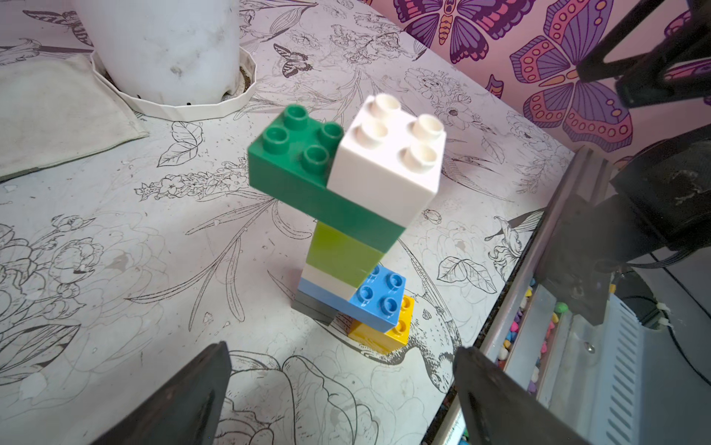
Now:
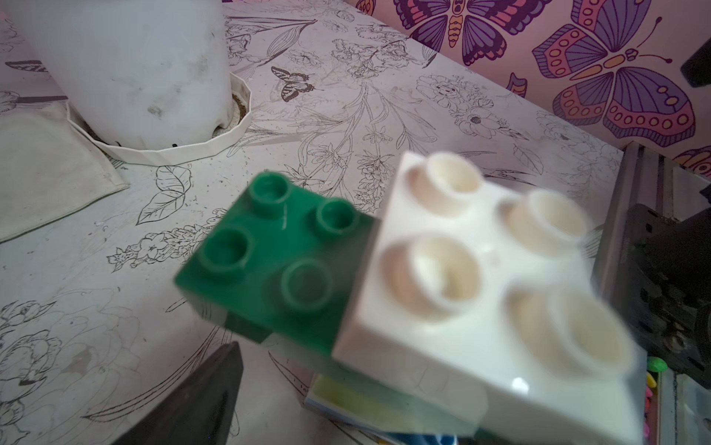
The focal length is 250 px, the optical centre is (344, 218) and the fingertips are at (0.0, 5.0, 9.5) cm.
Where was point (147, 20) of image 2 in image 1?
out of view
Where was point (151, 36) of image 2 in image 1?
[182, 6]
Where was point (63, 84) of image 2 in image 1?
[96, 38]
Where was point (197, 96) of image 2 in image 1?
[213, 62]
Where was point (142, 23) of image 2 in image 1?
out of view
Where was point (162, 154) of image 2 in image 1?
[179, 110]
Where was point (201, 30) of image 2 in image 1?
[222, 4]
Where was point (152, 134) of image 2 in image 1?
[170, 92]
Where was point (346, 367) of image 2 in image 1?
[332, 193]
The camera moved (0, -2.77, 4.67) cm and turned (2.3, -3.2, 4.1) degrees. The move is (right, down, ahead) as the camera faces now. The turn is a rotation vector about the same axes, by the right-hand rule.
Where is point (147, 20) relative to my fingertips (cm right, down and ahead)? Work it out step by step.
Same point in image 1: out of view, so can't triangulate
Estimated depth ≈ 16.0 cm
Right of the camera ≈ -12.6 cm
Down from the camera ≈ -11.9 cm
From the fingertips = (right, down, depth) - fingertips = (-12.6, -11.9, 16.0) - (0.0, 5.0, 9.5) = (-12.6, -16.9, 6.5) cm
Would closing now pinch that exact spot? no
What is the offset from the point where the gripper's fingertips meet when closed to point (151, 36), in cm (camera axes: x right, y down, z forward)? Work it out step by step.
Same point in image 1: (182, 6)
Lens distortion: small
Without the rotation = (182, 6) rotated by (-2.3, 3.2, -4.1) degrees = (192, 40)
Disparity in x = 192 - 151 = 41 px
Pixels from centre = 192 - 344 = -152 px
Depth = (focal length · move right - pixels from centre · move ahead) / disparity = (250 · 0 - (-152) · 4.67) / 41 = (0 - (-709.84)) / 41 = 709.84 / 41 = 17.3 cm
Right of the camera ≈ -13.4 cm
Down from the camera ≈ -11.8 cm
From the fingertips = (right, down, depth) - fingertips = (-13.4, -11.8, 17.3) - (0.0, 5.0, 9.5) = (-13.4, -16.8, 7.8) cm
Would closing now pinch that exact spot? no
